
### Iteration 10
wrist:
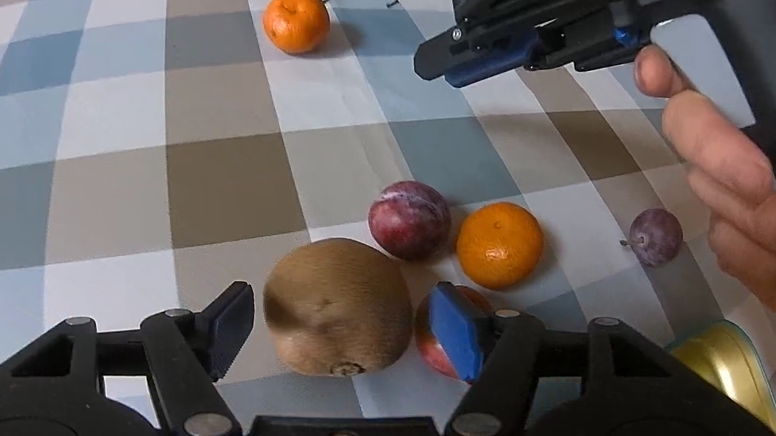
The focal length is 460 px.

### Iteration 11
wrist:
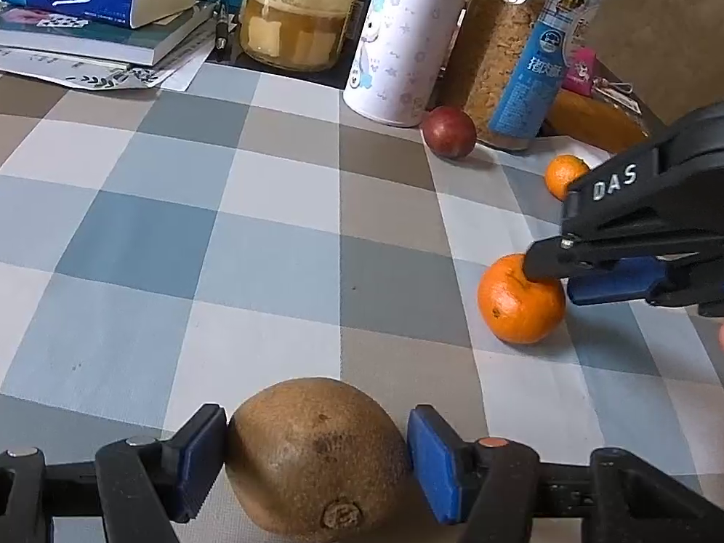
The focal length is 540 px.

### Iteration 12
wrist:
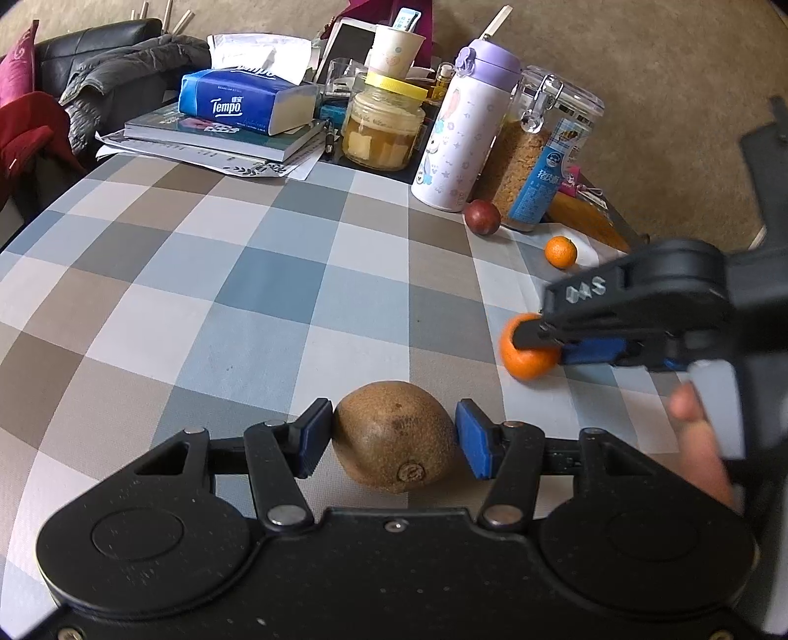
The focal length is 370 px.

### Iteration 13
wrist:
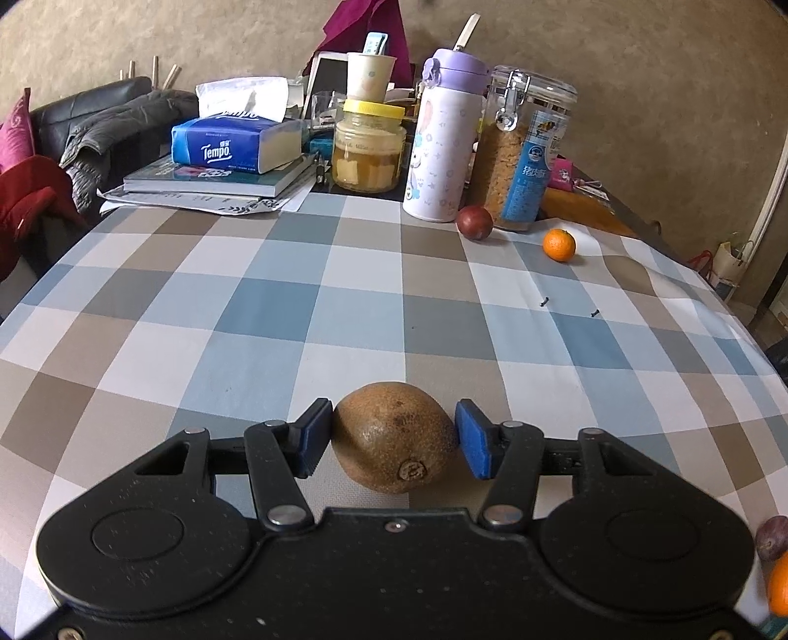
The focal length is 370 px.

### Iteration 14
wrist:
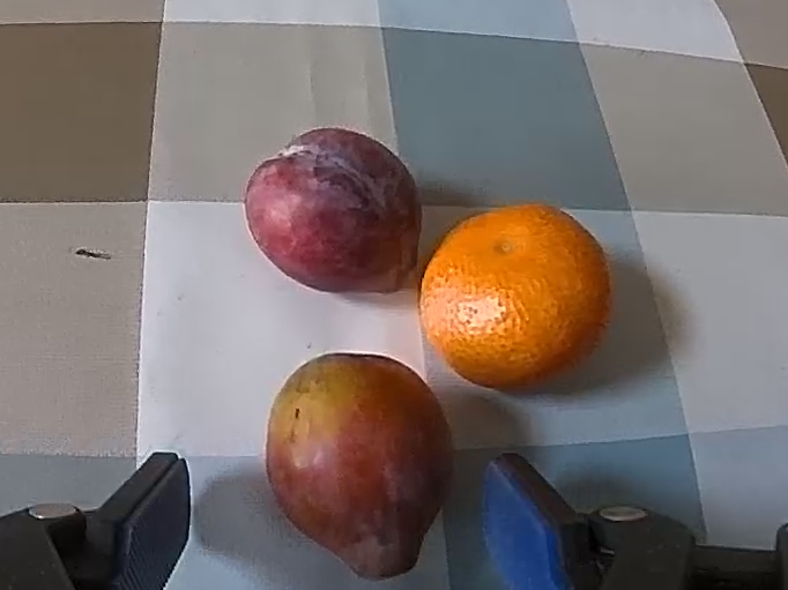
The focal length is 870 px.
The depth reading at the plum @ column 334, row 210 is 18cm.
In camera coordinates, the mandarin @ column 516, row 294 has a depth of 17cm.
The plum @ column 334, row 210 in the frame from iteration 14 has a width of 4cm.
